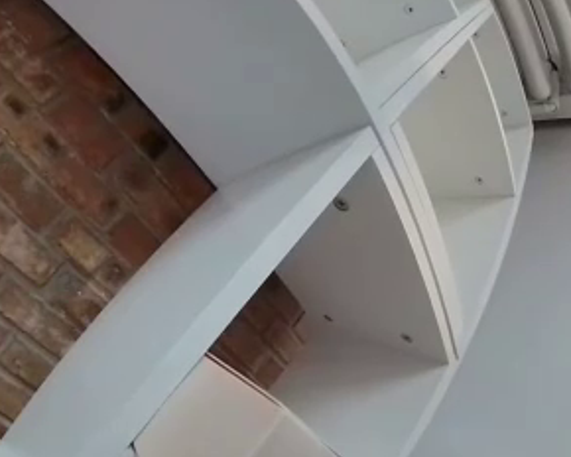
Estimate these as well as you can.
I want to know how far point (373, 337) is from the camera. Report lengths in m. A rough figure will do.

approx. 0.37 metres

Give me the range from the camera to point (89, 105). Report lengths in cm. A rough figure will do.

approx. 37 centimetres

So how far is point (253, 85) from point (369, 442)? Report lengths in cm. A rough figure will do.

approx. 36 centimetres

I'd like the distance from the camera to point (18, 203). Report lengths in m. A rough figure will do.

approx. 0.30 metres

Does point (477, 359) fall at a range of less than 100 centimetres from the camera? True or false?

true

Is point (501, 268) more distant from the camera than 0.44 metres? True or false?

true

